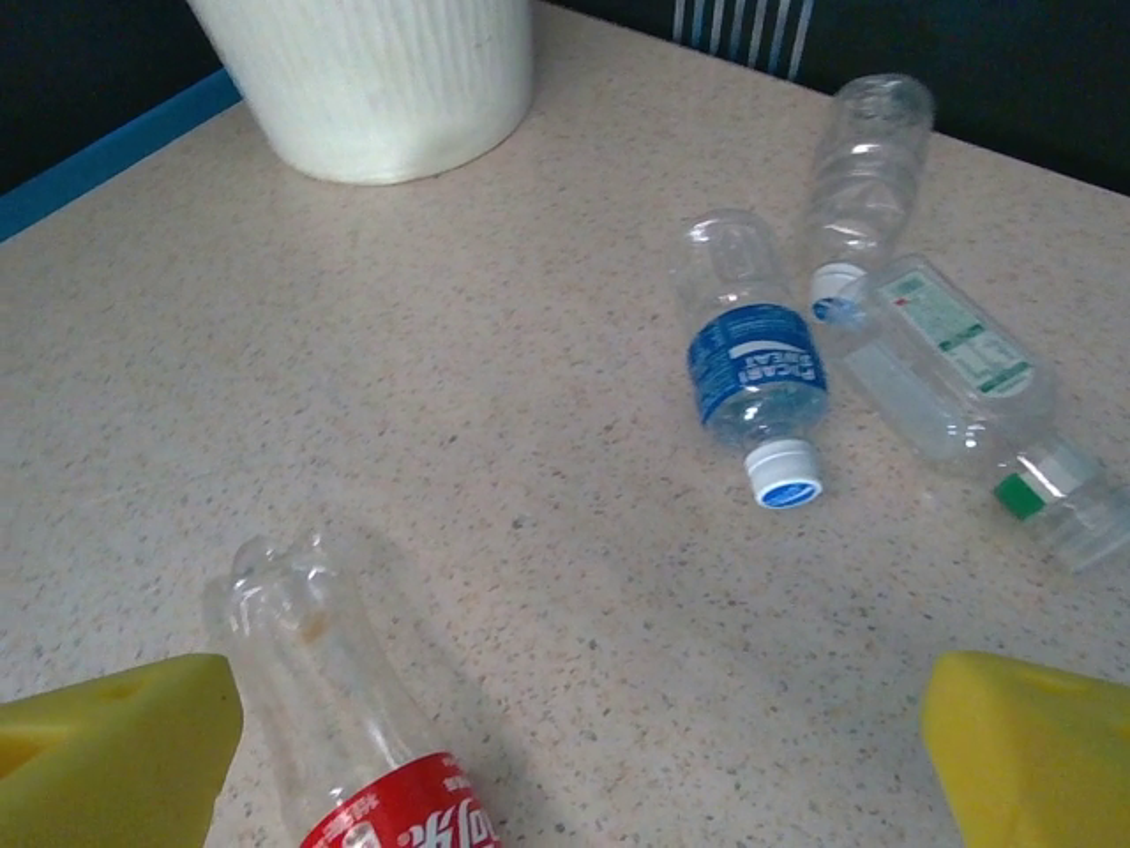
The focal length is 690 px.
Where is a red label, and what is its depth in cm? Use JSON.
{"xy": [421, 804], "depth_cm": 23.1}
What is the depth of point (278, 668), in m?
0.307
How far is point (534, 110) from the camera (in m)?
0.546
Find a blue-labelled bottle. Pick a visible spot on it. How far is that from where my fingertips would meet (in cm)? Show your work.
Where the fingertips would meet: at (577, 688), depth ~ 9.3 cm
Blue-labelled bottle: at (754, 366), depth ~ 31.6 cm
Ahead = object depth - fingertip depth = 31.6 - 9.3 = 22.3 cm
Right of the fingertips ~ 8.4 cm
Down from the fingertips ~ -6.4 cm
Straight-line distance = sqrt(ahead**2 + right**2 + down**2) = sqrt(22.3**2 + 8.4**2 + (-6.4)**2) = 24.7 cm
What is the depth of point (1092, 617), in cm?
30.3
